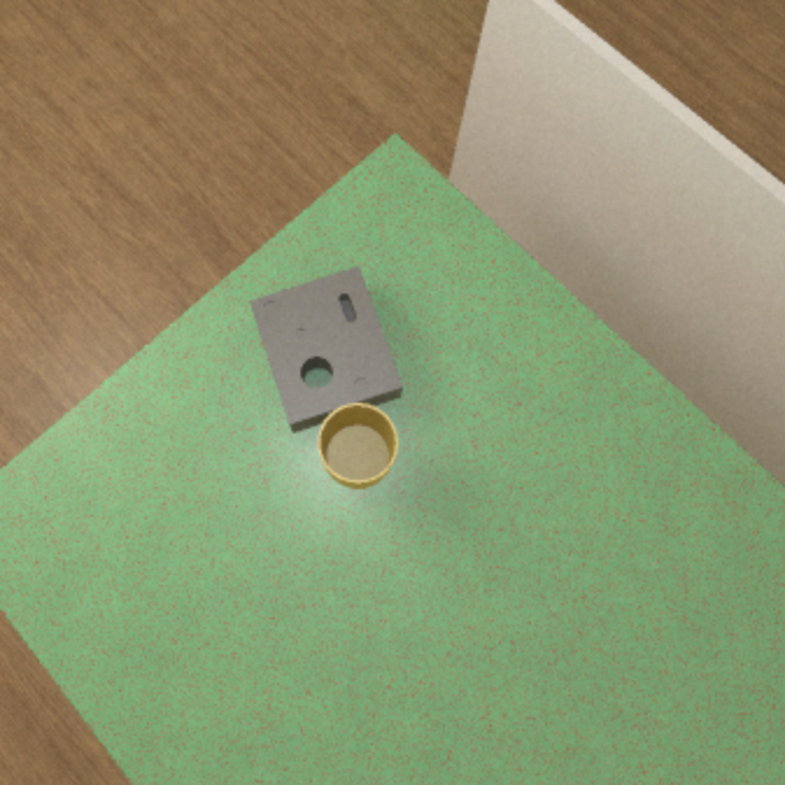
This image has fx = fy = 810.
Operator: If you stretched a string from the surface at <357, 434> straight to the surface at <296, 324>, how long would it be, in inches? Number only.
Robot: 6.7
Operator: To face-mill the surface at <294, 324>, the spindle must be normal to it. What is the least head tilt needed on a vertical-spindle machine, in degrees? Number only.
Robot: 1
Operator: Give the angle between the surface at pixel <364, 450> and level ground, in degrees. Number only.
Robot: 0
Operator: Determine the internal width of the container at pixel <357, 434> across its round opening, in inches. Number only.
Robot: 3.7
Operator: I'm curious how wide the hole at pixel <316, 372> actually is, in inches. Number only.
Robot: 1.7
